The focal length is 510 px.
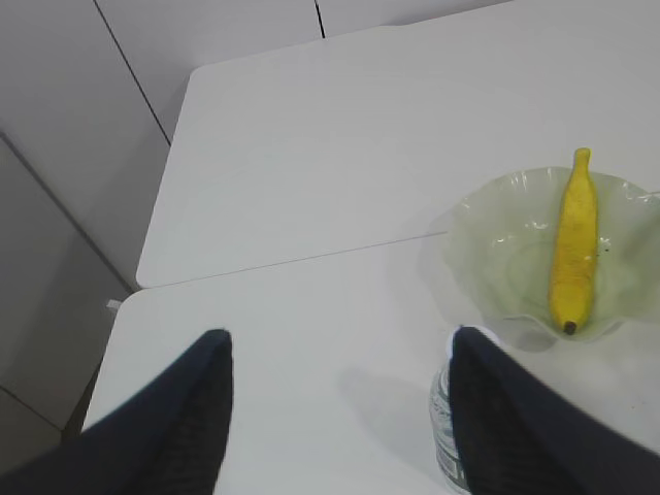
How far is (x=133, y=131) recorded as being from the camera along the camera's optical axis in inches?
45.81

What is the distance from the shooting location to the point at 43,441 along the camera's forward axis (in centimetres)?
117.3

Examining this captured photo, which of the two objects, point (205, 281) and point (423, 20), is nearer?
point (205, 281)

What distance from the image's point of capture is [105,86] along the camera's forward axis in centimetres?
108.0

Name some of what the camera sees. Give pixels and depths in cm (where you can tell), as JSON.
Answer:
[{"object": "plate", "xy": [495, 249], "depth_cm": 54.6}, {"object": "bottle", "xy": [443, 418]}, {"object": "banana", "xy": [572, 253], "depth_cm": 49.4}]

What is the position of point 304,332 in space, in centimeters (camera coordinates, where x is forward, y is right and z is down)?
(53.5, -2.8, 10.7)

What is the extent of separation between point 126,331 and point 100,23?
2.257 feet

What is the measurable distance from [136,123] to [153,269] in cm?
61.2

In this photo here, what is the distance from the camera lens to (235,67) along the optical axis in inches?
40.59

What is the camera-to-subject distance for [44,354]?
119.9cm

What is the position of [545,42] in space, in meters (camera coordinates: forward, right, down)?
(0.857, 0.359, -0.315)

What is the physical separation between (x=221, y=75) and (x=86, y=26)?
26.9cm

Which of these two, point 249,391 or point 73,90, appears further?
point 73,90

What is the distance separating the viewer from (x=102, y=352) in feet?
4.593

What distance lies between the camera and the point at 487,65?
2.768 feet

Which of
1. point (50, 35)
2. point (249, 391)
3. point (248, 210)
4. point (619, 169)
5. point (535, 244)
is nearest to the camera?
point (249, 391)

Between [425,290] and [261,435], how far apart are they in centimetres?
22.0

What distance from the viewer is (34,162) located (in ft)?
3.940
